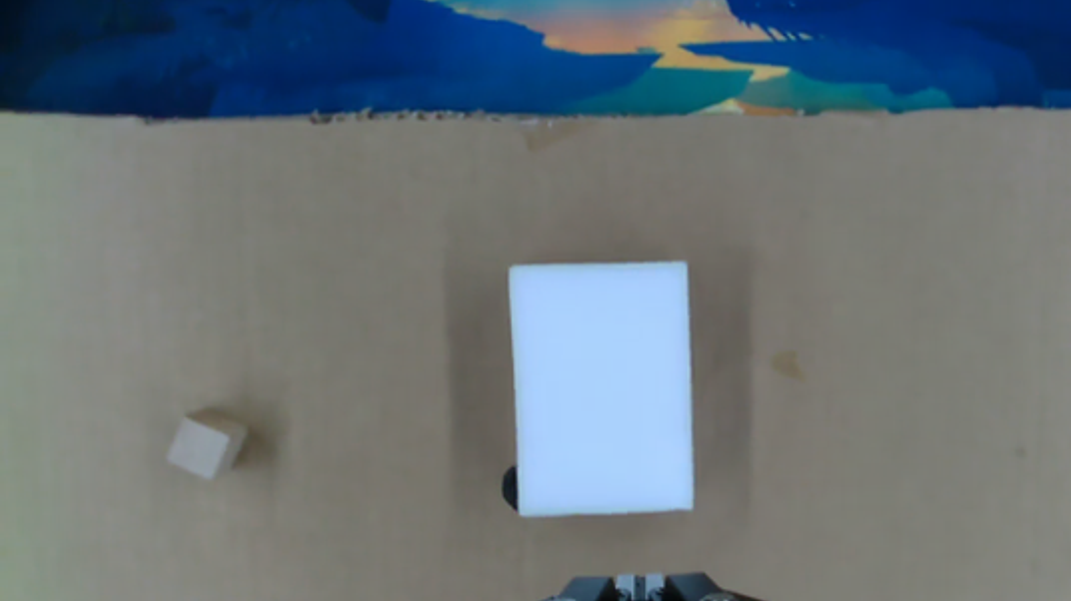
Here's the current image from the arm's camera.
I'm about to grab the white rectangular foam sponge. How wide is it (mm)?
67 millimetres
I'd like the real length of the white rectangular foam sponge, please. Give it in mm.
98 millimetres
